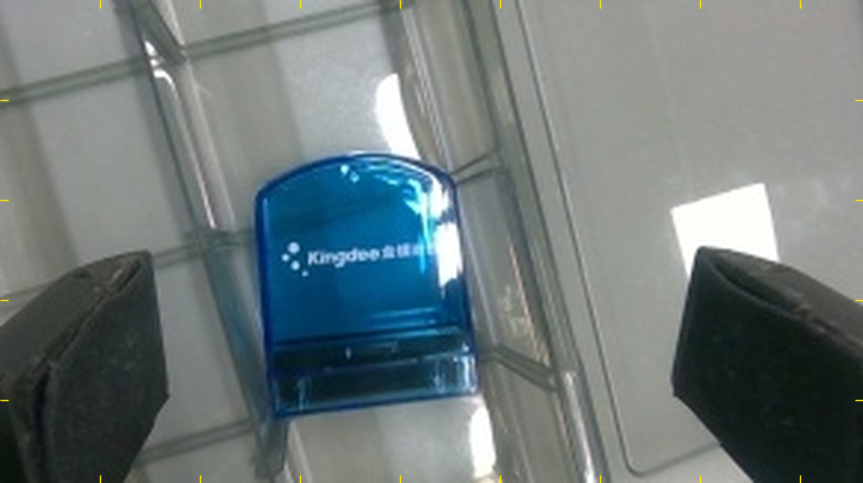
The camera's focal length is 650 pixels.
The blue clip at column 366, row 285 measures 1.8 in across.
